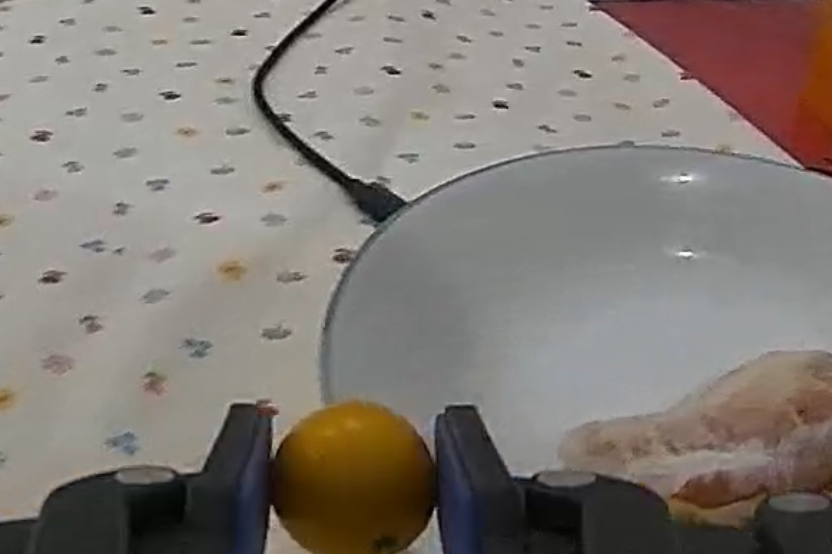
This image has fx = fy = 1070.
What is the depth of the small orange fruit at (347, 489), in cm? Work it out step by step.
Actual span ≈ 2.1 cm
Endpoints: (297, 540), (411, 426)
Apparent span = √((411 - 297)² + (540 - 426)²) = 161 px
Depth = focal length × actual span / apparent span = 1070 × 2.1 / 161 = 14.0 cm
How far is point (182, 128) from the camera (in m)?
0.38
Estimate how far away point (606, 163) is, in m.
0.30
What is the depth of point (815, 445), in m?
0.22
